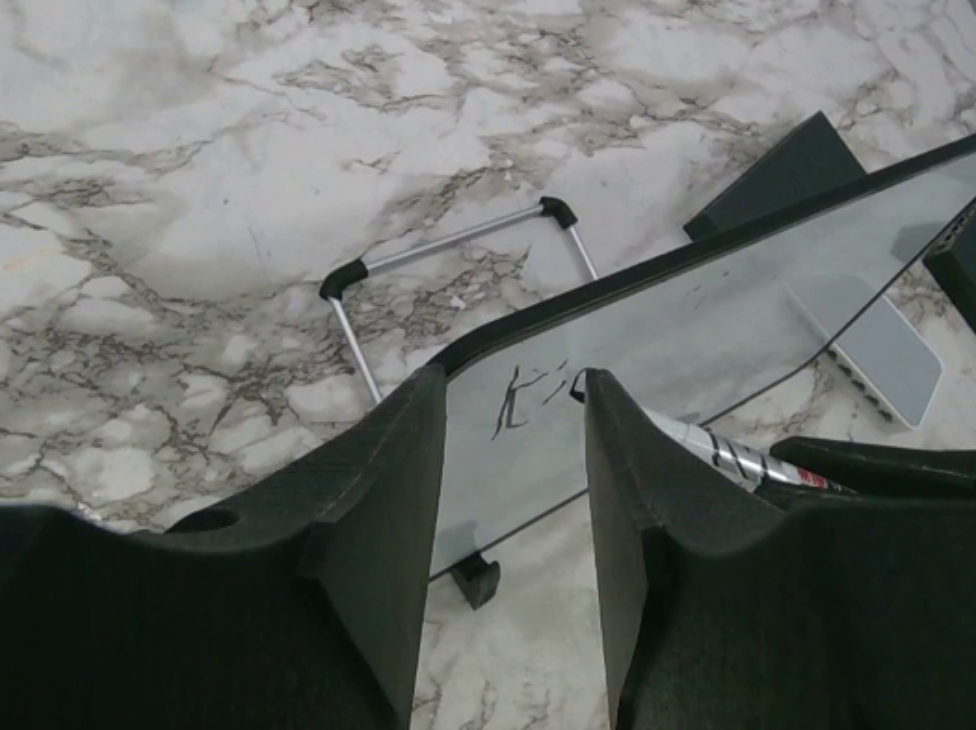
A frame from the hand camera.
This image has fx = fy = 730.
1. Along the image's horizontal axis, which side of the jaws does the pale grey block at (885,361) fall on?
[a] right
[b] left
a
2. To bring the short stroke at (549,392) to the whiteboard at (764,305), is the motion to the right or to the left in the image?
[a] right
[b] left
a
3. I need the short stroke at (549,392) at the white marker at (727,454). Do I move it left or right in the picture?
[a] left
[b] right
b
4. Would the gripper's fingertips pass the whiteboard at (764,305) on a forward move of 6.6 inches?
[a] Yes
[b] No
a
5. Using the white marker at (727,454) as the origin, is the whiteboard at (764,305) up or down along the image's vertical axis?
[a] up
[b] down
a
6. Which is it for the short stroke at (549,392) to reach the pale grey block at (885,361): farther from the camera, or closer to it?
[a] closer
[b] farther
b
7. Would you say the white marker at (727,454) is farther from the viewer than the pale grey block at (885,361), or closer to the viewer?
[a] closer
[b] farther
a
